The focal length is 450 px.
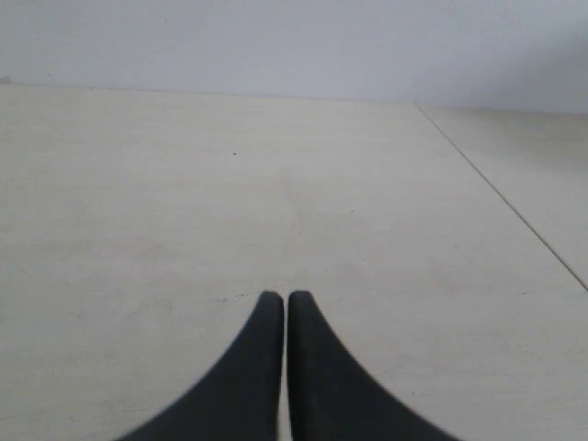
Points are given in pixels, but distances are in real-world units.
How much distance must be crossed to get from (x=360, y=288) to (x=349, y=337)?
0.165 ft

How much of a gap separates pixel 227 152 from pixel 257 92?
0.164 meters

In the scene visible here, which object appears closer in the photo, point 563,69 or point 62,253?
point 62,253

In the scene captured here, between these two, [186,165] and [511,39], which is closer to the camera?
[186,165]

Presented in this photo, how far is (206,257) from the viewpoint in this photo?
365 mm

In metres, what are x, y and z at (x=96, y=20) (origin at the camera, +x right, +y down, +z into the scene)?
(-0.238, -0.220, 0.555)

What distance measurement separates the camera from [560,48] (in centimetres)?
64.3

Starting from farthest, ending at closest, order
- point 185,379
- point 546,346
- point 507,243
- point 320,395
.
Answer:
point 507,243 → point 546,346 → point 185,379 → point 320,395

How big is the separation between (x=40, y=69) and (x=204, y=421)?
25.25 inches

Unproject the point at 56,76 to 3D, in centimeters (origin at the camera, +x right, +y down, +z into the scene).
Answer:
(-30.7, -16.3, 59.4)

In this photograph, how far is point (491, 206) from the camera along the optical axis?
474mm

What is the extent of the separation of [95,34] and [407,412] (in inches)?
24.04

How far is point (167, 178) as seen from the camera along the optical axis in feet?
1.481

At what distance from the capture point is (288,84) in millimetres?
634

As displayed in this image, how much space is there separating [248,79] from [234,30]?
0.220ft

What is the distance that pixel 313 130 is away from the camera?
0.575 meters

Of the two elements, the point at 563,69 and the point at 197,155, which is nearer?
the point at 197,155

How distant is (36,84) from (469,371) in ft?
1.957

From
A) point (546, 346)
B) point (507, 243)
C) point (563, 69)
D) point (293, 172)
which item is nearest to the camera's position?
point (546, 346)

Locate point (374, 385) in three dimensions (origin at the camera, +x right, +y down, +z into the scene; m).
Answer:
(0.014, 0.031, 0.076)

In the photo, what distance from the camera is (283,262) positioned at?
1.214 ft

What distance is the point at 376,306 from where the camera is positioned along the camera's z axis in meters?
0.342

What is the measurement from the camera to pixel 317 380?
0.076 meters
